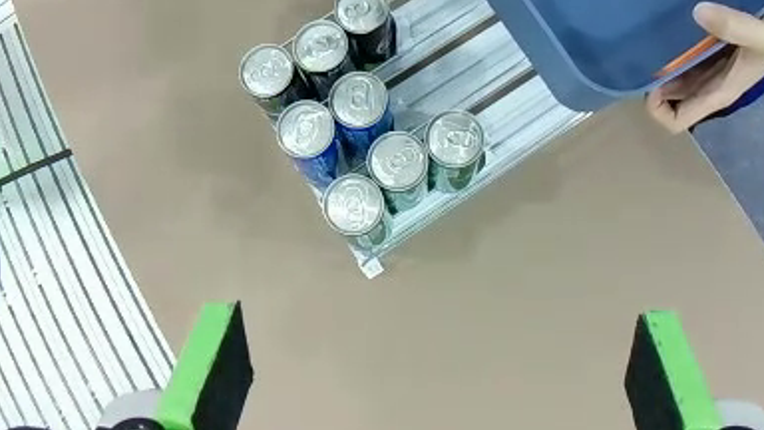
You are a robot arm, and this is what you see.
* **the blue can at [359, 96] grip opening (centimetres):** 4.5
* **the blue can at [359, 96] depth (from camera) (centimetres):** 62.1
